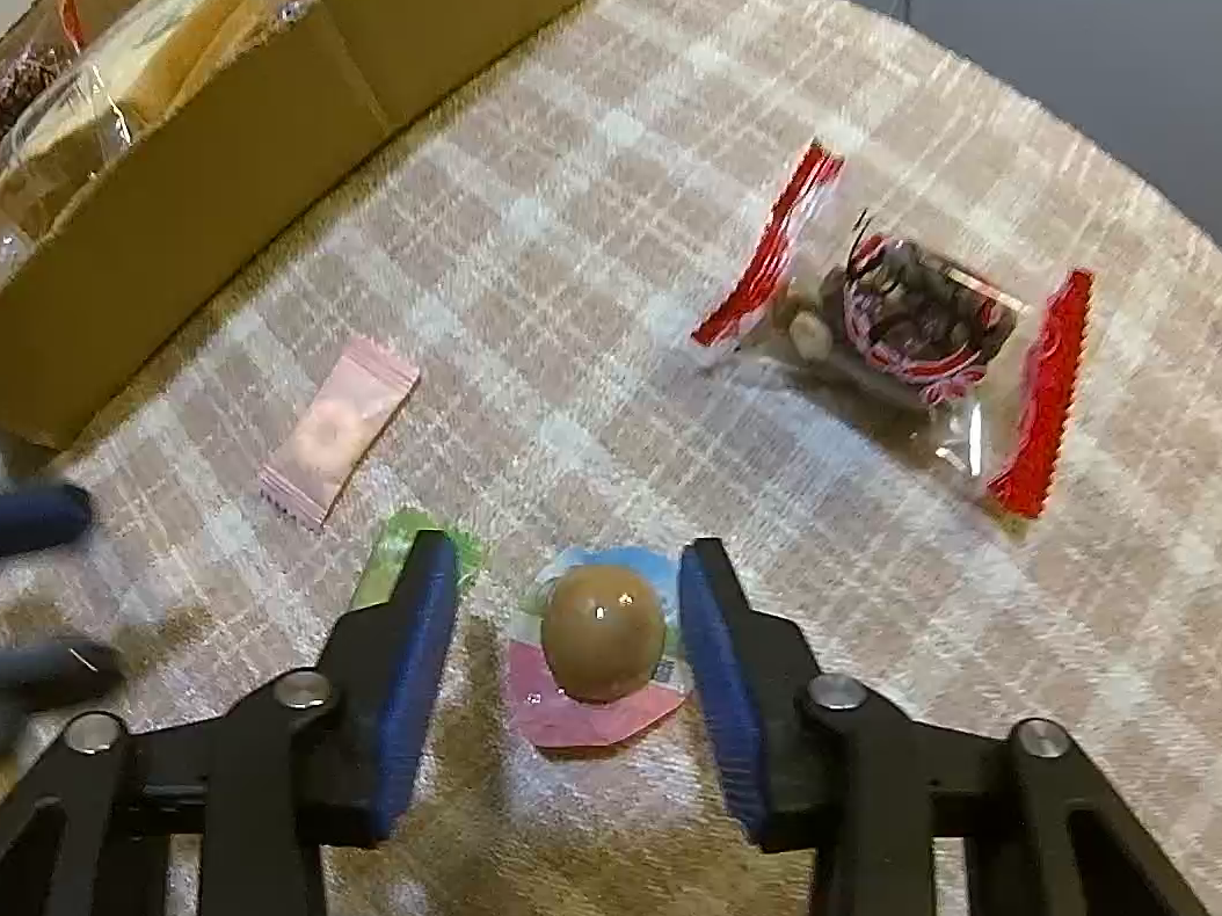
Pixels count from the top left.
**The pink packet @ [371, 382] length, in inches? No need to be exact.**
2 inches

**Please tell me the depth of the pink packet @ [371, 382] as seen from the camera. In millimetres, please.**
177 millimetres

